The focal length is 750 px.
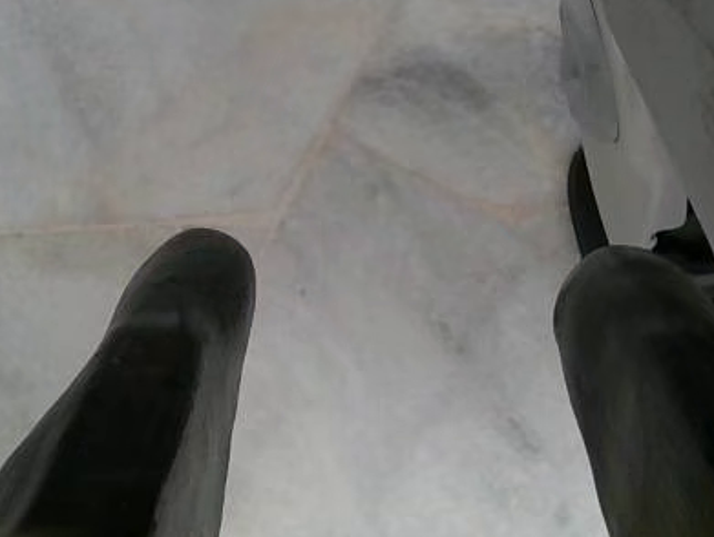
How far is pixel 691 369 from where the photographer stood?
71mm

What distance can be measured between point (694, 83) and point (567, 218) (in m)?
0.395

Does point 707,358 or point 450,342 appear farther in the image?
point 450,342

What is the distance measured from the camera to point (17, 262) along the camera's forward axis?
0.548m

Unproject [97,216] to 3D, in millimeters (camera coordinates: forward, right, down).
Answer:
(539, -188, -38)

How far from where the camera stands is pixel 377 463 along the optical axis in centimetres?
54.8

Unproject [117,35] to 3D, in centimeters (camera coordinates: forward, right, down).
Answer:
(52.2, -16.9, -16.5)

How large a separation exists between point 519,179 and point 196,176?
22.7cm

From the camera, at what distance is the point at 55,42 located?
526 millimetres

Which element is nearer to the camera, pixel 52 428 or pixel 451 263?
pixel 52 428

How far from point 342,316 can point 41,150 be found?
249mm

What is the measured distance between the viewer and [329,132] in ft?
1.700

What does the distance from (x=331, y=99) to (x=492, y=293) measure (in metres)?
0.175

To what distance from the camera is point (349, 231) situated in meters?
0.527

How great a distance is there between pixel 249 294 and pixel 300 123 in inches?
16.91

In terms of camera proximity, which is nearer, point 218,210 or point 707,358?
point 707,358

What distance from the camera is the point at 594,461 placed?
93mm

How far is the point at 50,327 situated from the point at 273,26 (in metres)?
0.274

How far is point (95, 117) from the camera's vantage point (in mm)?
530

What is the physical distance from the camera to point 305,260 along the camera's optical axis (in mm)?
532

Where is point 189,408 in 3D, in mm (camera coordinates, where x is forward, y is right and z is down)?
(66, -15, 12)
